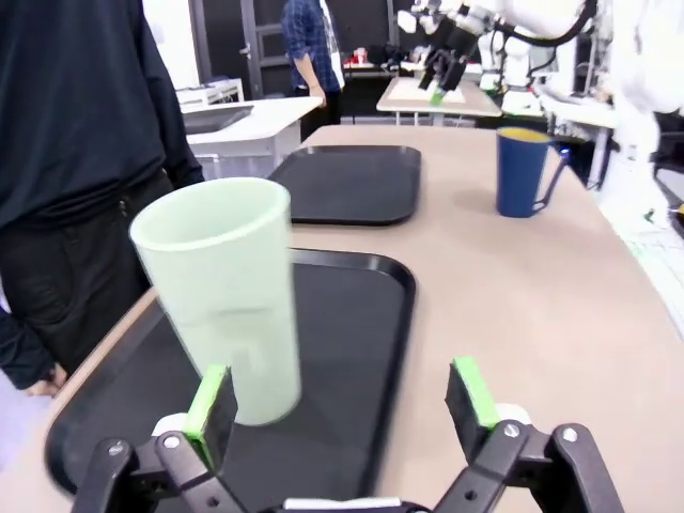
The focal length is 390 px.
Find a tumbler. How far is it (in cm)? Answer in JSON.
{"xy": [223, 310], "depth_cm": 19.2}
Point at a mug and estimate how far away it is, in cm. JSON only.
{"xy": [525, 172], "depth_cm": 47.0}
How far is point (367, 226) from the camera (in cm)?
51.1
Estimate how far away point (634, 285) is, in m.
0.361
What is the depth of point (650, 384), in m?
0.249
